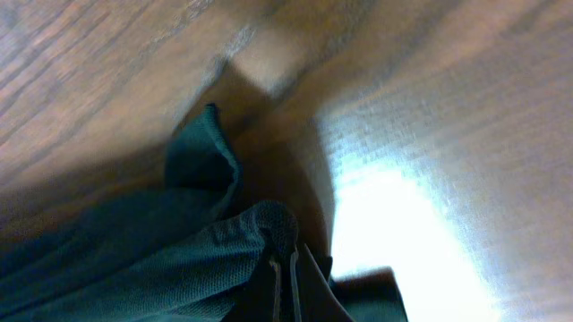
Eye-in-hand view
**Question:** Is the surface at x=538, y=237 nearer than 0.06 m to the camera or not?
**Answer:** No.

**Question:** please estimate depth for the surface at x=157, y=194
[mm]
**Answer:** 156 mm.

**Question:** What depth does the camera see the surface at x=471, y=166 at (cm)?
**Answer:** 12.5 cm.

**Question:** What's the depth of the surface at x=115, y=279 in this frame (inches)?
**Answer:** 6.1 in.

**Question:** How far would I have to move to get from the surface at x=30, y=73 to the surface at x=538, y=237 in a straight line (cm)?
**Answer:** 25.3 cm.

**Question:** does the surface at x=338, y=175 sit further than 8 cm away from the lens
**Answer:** Yes.

